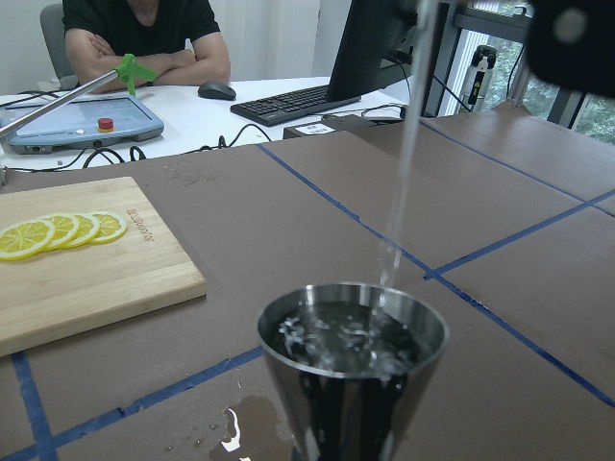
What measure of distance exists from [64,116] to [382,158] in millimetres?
673

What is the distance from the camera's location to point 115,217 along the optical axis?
1.598 ft

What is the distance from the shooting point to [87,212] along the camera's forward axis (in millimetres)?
493

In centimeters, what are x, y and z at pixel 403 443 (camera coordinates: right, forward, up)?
(6.9, 32.5, -15.3)

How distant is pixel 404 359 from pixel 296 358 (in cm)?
3.4

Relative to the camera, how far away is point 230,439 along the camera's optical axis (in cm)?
31.1

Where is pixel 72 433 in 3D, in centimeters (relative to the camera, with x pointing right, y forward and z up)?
(-15.8, 29.9, -13.5)

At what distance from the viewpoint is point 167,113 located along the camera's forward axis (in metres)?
1.121

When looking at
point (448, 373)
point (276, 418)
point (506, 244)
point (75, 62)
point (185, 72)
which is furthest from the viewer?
point (185, 72)

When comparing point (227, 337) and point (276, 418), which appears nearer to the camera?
point (276, 418)

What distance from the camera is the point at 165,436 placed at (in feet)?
1.005

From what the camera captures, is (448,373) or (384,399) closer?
(384,399)

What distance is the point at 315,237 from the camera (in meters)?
0.542

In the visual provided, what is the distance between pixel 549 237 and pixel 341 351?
0.572m

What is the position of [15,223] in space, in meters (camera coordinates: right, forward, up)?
(-0.301, 0.459, 0.010)

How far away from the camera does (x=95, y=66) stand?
3.822ft

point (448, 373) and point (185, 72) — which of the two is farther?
point (185, 72)

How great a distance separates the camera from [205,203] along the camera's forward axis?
0.579 m

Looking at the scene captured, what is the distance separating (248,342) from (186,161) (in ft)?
1.223

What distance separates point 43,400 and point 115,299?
96 mm

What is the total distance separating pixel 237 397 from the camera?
0.340 m

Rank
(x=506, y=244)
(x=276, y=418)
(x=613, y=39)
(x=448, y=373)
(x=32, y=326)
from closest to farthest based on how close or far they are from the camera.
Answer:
(x=613, y=39)
(x=276, y=418)
(x=32, y=326)
(x=448, y=373)
(x=506, y=244)

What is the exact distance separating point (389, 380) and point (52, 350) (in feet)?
1.105
